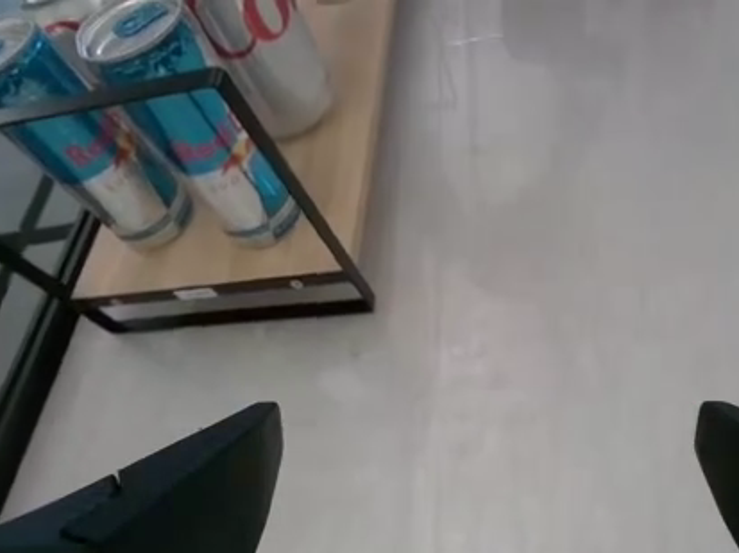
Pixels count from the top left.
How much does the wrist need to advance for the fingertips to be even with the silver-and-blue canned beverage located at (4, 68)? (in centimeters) 20.5 centimeters ahead.
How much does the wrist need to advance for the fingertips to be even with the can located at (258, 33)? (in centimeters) 27.8 centimeters ahead.
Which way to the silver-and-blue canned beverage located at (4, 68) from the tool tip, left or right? Left.
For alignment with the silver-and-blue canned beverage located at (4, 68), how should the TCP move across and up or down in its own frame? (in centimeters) Move 22.0 centimeters to the left and 7.8 centimeters up.
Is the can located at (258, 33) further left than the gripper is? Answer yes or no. yes
